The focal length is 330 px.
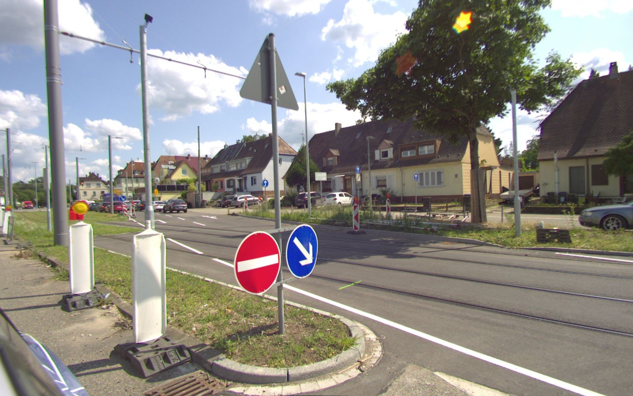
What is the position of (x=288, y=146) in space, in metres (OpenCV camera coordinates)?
(-3.70, -7.86, 52.68)

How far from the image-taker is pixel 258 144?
55457 millimetres

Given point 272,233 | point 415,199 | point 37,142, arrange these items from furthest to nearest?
point 37,142 → point 415,199 → point 272,233

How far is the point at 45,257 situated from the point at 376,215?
539 inches

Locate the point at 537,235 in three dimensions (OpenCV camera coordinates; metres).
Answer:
(6.46, 1.07, 9.40)

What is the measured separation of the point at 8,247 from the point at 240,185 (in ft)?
135

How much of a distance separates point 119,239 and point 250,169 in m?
37.9

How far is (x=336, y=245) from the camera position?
10287 millimetres

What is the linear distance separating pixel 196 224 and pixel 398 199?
19186 millimetres

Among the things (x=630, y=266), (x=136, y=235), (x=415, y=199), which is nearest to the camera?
(x=630, y=266)

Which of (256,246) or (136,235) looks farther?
(136,235)

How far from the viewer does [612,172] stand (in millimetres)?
19187

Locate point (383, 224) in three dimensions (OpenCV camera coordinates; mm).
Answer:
(3020, 1117, 13893)

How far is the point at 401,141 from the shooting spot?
110ft

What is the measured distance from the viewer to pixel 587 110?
23550 mm

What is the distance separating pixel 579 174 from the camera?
22201mm

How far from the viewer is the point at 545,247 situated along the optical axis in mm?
8347

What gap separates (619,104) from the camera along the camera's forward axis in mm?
22363

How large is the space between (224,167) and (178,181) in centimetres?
1562

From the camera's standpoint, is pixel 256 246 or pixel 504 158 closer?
pixel 256 246

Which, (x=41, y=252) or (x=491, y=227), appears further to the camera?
(x=491, y=227)

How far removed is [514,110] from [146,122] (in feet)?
33.1

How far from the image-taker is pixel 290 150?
171 feet
